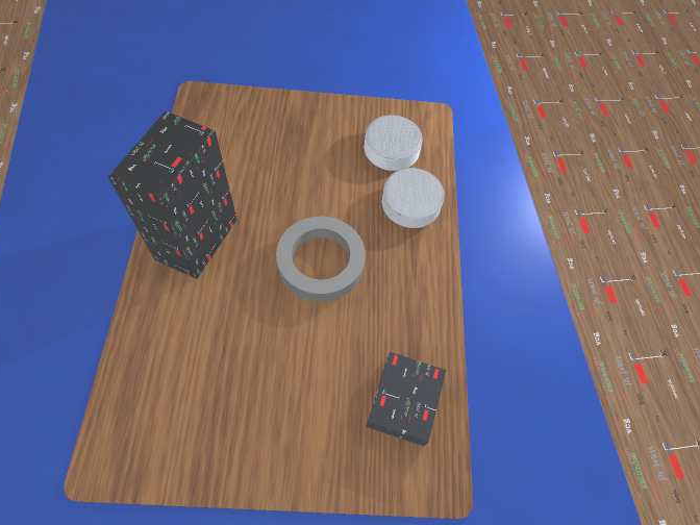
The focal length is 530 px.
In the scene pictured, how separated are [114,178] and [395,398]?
0.379 meters

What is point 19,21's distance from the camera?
87.25 inches

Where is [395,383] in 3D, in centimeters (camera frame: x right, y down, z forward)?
(5.2, 14.0, 60.7)

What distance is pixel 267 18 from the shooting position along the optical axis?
0.939m

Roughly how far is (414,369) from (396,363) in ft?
0.072

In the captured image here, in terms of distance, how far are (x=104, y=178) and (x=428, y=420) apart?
551 millimetres

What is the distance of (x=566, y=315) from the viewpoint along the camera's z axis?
694mm

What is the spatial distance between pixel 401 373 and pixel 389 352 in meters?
0.029

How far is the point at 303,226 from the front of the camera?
0.707m

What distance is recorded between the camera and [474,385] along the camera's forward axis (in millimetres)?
642

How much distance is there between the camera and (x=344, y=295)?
0.687 m

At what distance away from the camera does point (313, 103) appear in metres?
0.845

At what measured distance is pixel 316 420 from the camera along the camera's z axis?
61.1 centimetres

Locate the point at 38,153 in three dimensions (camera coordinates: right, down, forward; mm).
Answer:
(-446, -156, 773)

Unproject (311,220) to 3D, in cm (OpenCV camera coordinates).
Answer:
(-5.1, -5.6, 71.2)

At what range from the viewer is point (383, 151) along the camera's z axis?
2.497 feet

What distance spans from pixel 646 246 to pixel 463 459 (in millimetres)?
1587
